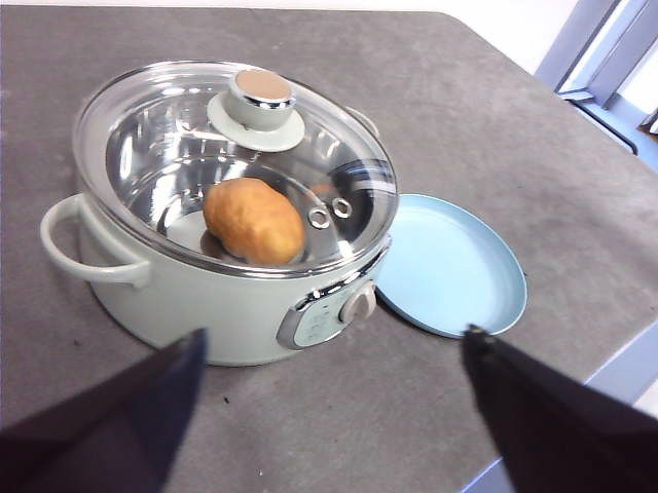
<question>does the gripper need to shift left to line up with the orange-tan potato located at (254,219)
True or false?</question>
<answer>true</answer>
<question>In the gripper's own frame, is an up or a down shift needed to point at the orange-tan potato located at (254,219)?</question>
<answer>down</answer>
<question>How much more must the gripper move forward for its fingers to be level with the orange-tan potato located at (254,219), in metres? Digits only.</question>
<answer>0.234</answer>
